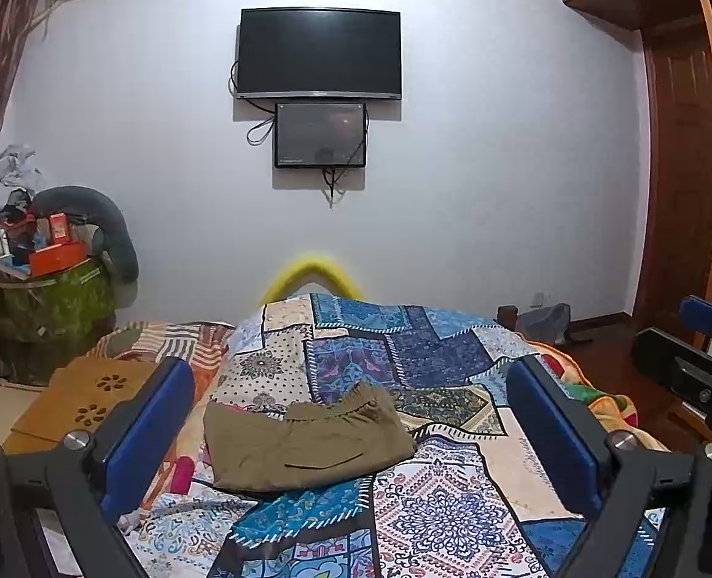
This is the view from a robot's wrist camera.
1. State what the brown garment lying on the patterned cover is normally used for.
It is normally worn as clothing on the lower body.
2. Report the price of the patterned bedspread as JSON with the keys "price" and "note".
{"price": null, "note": "The photo cannot show what the bedspread cost."}
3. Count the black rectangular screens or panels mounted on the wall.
There are two on the wall, one above the other.
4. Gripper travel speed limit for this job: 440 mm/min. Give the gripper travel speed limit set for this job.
The gripper travel speed limit is 440 mm/min.
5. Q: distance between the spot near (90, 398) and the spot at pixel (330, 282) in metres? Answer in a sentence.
The real-world distance between the spot near (90, 398) and the spot at pixel (330, 282) is approximately 1.21 m.
